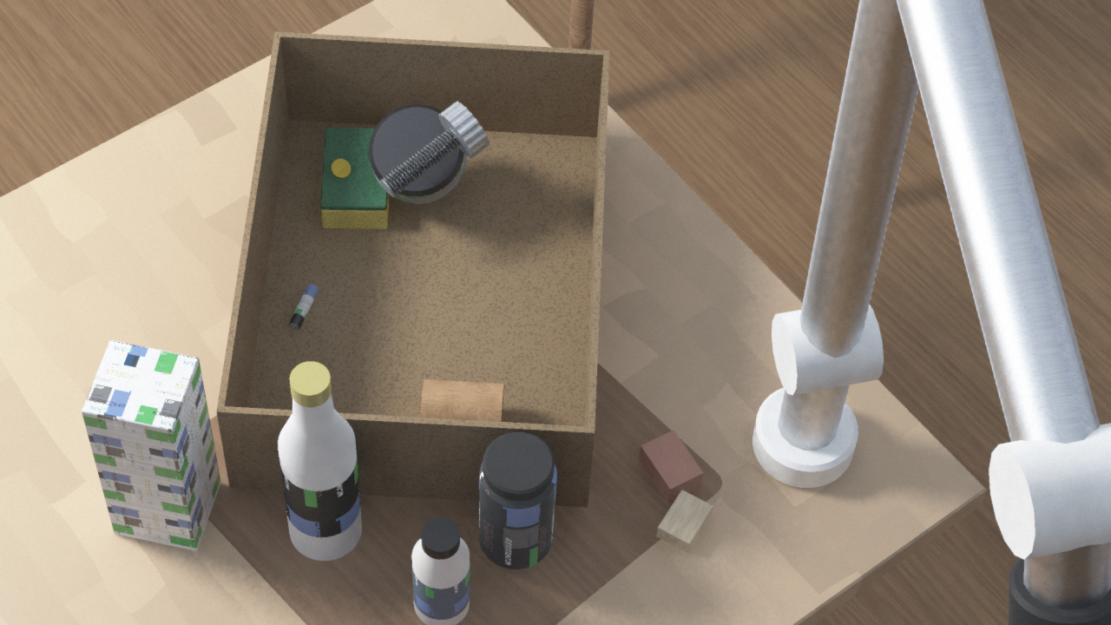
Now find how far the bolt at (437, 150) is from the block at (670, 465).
1.1 feet.
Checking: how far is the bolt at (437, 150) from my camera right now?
6.3 feet.
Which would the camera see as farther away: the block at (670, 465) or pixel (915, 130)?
Pixel (915, 130).
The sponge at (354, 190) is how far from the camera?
6.5 feet.
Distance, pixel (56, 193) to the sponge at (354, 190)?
0.9 feet.
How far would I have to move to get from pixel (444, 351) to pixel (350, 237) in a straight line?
0.5 feet.
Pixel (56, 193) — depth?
6.6 feet.
